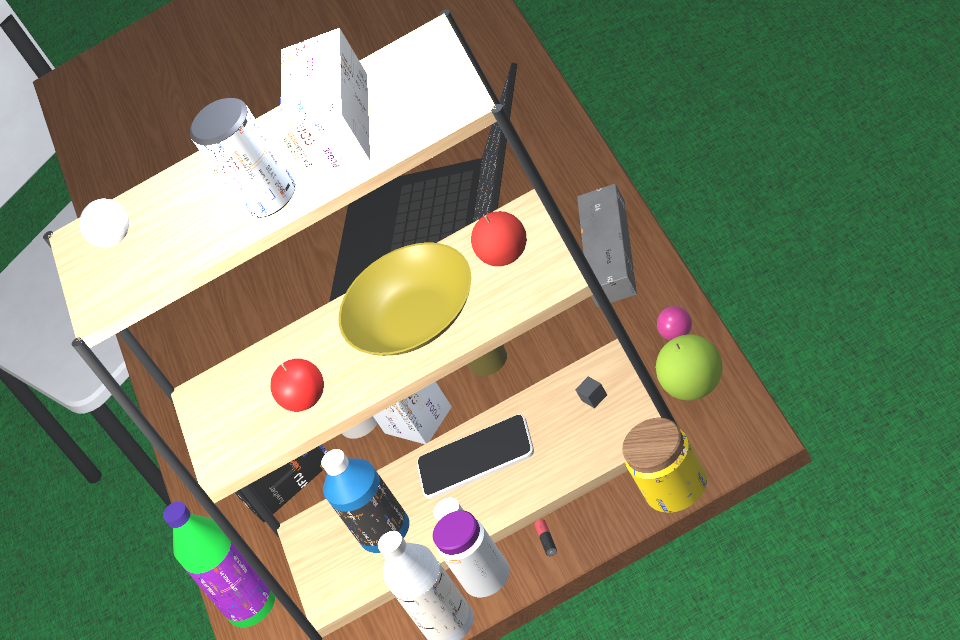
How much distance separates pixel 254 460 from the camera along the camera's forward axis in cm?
264.7

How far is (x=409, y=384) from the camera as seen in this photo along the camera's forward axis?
2.63 m

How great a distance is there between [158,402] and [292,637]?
1.699 feet

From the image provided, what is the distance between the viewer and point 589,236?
10.040 feet

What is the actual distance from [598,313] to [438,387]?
23.0 cm

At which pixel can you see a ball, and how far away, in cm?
(104,223), 249.2 cm

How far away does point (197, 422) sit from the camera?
2.73 meters

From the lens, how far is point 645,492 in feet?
8.97

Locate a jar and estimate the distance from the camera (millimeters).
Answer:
(664, 465), 2688 millimeters

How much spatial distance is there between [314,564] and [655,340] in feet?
1.68

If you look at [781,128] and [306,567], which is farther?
[781,128]

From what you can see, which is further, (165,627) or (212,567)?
(165,627)

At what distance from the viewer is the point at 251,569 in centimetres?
287.2

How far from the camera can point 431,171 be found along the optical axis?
10.869 ft

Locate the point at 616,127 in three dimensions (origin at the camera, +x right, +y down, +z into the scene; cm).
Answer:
(25.4, -35.9, 433.9)

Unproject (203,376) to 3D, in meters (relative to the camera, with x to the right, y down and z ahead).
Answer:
(-0.330, 0.067, 2.775)

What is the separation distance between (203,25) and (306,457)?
105.9 cm

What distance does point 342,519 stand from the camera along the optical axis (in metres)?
2.84

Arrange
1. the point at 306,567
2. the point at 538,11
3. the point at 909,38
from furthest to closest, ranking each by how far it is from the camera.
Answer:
1. the point at 538,11
2. the point at 909,38
3. the point at 306,567
